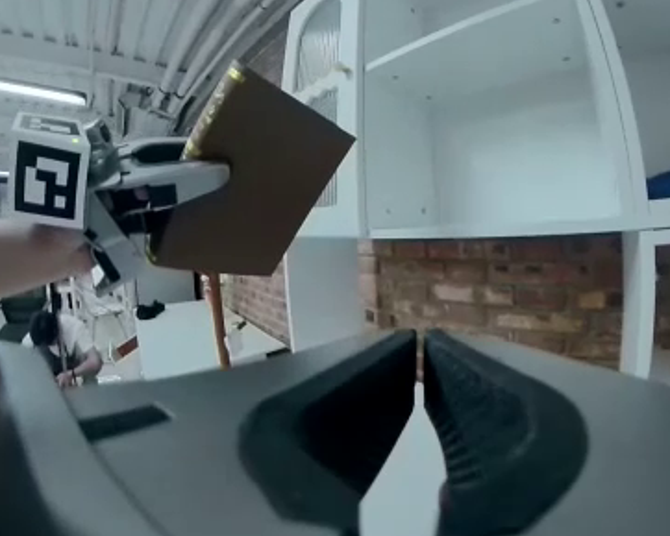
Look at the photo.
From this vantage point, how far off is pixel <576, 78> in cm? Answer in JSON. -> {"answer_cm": 31.4}
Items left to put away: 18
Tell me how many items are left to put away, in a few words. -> 18 items
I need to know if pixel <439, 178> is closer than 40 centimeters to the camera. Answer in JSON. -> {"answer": false}
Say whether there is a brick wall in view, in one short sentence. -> Yes, there is a brick wall in view.
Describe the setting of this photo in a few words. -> A workshop-like indoor room
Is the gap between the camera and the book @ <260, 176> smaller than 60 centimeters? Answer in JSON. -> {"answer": true}
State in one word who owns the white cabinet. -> Unknown
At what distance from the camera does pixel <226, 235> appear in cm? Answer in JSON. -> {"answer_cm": 32.5}
